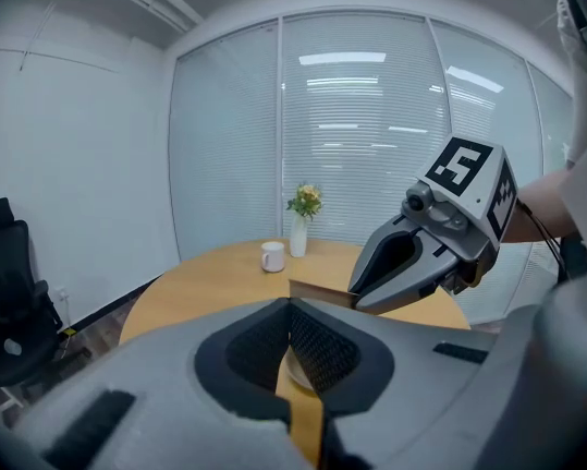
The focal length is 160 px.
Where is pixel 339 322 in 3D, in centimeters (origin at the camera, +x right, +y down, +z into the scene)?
(2.2, 4.3, 7.6)

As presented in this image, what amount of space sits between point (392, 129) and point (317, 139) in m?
0.455

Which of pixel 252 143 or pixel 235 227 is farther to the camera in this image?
pixel 235 227

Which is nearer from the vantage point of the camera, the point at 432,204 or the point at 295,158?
the point at 432,204

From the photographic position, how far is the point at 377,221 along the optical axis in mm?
947

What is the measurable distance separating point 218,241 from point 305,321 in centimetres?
134.7

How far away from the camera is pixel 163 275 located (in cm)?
50.5

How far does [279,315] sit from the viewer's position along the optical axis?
9.7 centimetres

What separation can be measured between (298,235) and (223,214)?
77.3 centimetres

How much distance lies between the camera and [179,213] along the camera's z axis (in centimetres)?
130.4

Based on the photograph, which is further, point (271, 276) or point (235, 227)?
point (235, 227)

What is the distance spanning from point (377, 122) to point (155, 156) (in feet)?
5.777

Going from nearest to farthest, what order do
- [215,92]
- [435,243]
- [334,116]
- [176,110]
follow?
1. [435,243]
2. [334,116]
3. [215,92]
4. [176,110]

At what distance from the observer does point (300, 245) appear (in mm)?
696

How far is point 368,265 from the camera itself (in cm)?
17.0

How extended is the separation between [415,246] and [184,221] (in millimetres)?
1620

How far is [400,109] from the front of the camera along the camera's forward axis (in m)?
0.708

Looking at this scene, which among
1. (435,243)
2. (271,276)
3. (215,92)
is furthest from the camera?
(215,92)

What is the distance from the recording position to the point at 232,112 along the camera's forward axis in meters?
0.934

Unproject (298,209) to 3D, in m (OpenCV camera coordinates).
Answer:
(0.022, -0.097, 0.632)

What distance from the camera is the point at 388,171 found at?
844 mm

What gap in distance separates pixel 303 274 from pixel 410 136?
3.171 feet

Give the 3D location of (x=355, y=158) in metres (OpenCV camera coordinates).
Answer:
(0.369, -0.441, 0.870)
